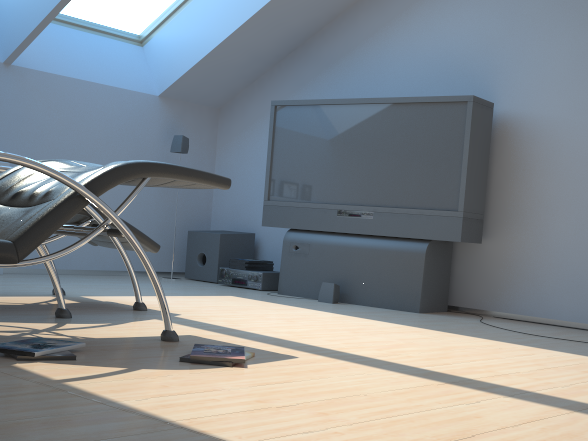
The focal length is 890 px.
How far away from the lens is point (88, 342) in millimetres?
3369

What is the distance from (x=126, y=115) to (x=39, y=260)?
4201 millimetres

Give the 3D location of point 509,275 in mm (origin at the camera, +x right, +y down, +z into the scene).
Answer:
(1457, 371, 5929)

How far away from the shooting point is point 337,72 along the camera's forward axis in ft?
23.2

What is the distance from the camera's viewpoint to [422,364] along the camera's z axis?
344 cm

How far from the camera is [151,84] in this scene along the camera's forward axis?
7.51 m

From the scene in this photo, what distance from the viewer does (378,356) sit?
3580 millimetres

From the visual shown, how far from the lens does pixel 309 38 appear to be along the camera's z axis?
7.31 meters

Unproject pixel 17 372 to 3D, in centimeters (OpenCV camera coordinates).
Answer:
(-82, 45, 264)

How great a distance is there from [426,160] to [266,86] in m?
2.14

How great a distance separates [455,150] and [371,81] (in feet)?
4.20

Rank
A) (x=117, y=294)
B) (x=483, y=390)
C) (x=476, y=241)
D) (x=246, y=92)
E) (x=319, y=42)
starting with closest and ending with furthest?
1. (x=483, y=390)
2. (x=117, y=294)
3. (x=476, y=241)
4. (x=319, y=42)
5. (x=246, y=92)

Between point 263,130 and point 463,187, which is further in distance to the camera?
point 263,130

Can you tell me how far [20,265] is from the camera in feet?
10.3

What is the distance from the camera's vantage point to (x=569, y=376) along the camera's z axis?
3410 mm

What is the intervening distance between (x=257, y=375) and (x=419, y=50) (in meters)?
4.19

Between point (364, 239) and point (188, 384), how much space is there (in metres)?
3.65

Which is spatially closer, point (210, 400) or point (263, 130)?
point (210, 400)

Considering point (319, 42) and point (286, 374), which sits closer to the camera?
point (286, 374)

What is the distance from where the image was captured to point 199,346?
10.8 feet

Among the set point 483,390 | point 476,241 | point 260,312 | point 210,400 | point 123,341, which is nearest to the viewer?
point 210,400

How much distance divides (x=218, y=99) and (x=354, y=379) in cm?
519

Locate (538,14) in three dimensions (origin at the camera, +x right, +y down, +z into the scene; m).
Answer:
(1.62, -1.36, 5.92)
